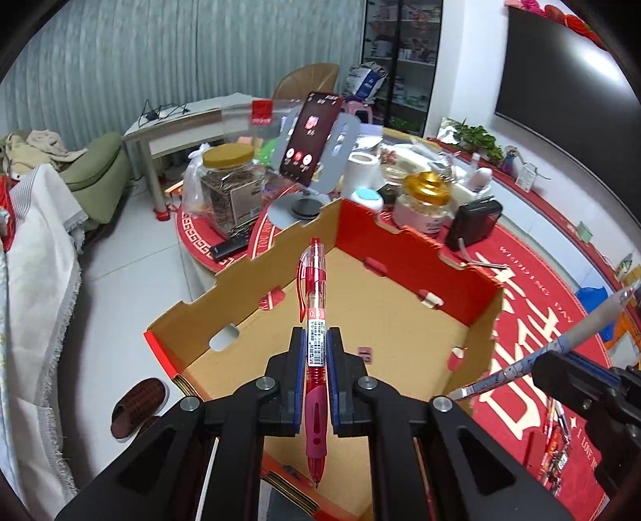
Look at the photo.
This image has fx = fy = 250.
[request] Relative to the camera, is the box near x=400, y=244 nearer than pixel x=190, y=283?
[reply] yes
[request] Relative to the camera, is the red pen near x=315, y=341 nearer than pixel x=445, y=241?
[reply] yes
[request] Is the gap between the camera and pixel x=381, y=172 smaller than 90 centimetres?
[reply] yes
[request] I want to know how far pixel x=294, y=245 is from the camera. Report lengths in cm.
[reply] Roughly 29.2 centimetres.
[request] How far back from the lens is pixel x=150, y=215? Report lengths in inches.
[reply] Pixel x=150, y=215 sits about 46.1 inches away.
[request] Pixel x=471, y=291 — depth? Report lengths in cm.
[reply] The depth is 26.3 centimetres.
